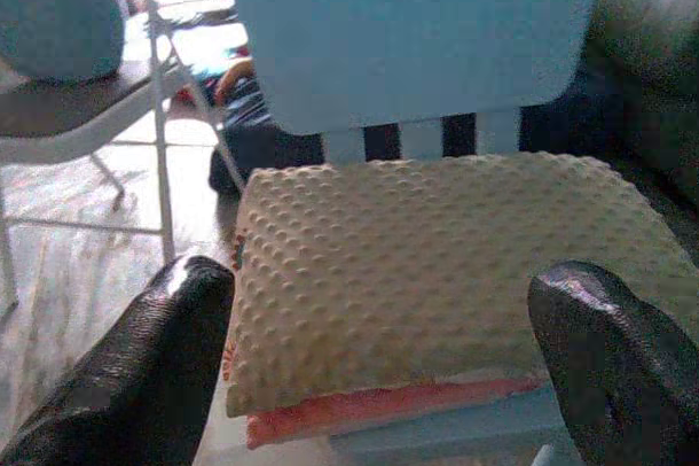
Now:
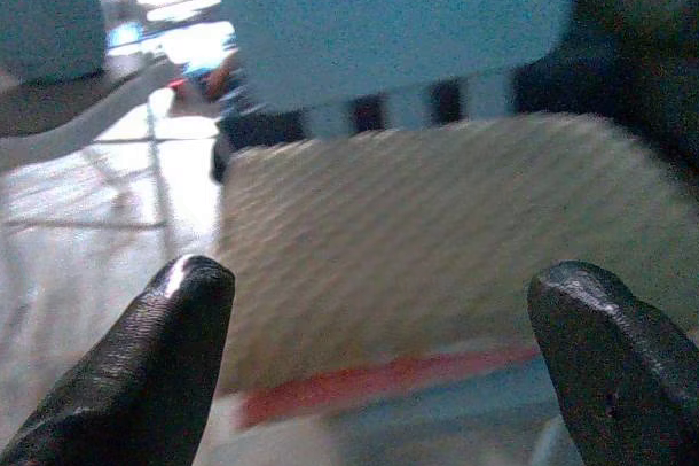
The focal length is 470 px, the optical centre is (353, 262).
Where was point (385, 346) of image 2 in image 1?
[398, 373]
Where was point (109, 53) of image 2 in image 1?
[124, 57]
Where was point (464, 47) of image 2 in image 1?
[481, 82]
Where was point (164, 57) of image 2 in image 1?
[176, 64]
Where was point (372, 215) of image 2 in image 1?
[388, 242]
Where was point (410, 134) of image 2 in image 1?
[424, 163]
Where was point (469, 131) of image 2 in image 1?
[481, 165]
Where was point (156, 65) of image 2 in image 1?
[169, 72]
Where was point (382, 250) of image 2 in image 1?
[397, 278]
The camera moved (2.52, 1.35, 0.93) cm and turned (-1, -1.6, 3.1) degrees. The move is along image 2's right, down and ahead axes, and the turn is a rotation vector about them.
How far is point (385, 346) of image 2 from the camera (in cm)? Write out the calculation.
Same point in image 1: (398, 373)
Lens distortion: small
Corrected for the turn = (398, 373) rotated by (1, 1.6, -3.1) degrees = (417, 362)
Parallax in x = 417 − 385 = 32 px
Pixels from centre = 417 − 353 = 64 px
Depth = (focal length × move right − pixels from centre × move ahead) / parallax = (470 × 2.52 − 64 × 0.93) / 32 = (1184.4 − 59.52) / 32 = 1124.88 / 32 = 35.2 cm
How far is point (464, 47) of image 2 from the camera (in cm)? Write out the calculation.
Same point in image 1: (481, 82)
Lens distortion: small
Corrected for the turn = (481, 82) rotated by (1, 1.6, -3.1) degrees = (486, 64)
Parallax in x = 486 − 464 = 22 px
Pixels from centre = 486 − 353 = 133 px
Depth = (focal length × move right − pixels from centre × move ahead) / parallax = (470 × 2.52 − 133 × 0.93) / 22 = (1184.4 − 123.69) / 22 = 1060.71 / 22 = 48.2 cm
